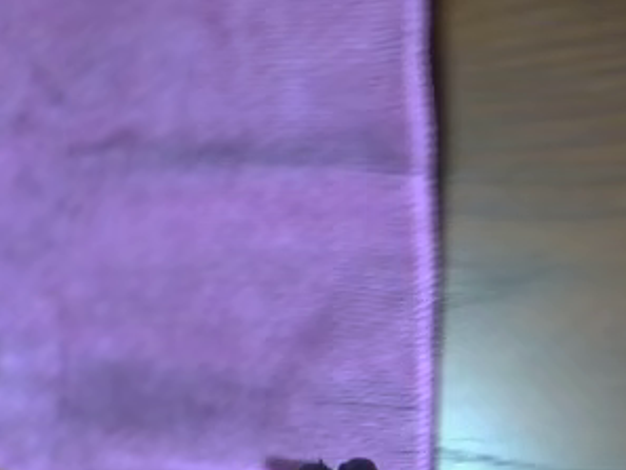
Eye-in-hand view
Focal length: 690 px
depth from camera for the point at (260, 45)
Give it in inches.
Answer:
~8.3 in
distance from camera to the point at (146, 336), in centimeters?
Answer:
~24.8 cm
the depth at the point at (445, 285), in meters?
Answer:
~0.204 m
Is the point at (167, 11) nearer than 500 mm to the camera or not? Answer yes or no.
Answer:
yes
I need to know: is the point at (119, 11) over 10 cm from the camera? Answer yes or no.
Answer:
yes
